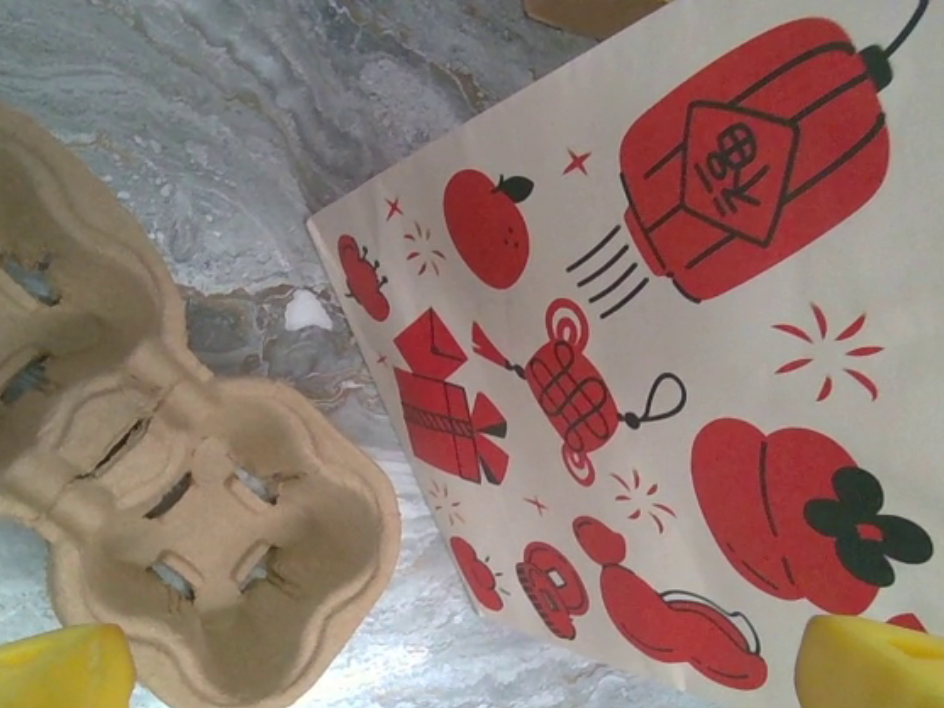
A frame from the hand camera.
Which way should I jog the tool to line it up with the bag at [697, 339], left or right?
Relative to my fingers, the bag at [697, 339] is on my right.
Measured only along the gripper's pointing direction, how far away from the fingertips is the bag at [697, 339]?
Along the tool axis, the bag at [697, 339] sits beyond the tool tip by 8.9 cm.
